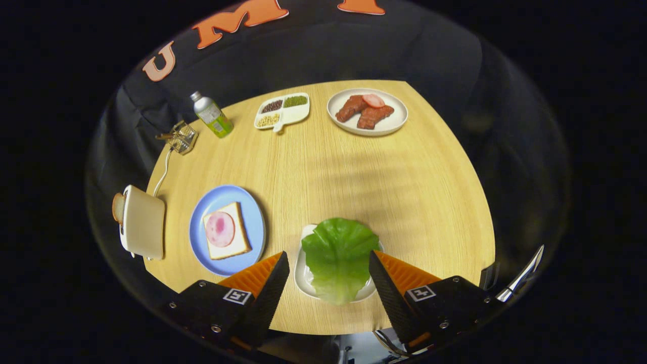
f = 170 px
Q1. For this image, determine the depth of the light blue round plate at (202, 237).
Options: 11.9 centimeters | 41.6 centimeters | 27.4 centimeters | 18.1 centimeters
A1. 27.4 centimeters

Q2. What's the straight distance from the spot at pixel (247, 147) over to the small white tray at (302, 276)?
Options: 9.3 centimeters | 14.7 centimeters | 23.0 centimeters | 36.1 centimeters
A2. 36.1 centimeters

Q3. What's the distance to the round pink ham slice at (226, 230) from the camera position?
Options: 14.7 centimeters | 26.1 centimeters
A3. 26.1 centimeters

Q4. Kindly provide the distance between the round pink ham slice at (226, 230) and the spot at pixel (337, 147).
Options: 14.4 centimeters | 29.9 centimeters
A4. 29.9 centimeters

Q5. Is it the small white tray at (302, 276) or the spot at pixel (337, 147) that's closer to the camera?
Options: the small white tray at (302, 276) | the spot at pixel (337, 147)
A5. the small white tray at (302, 276)

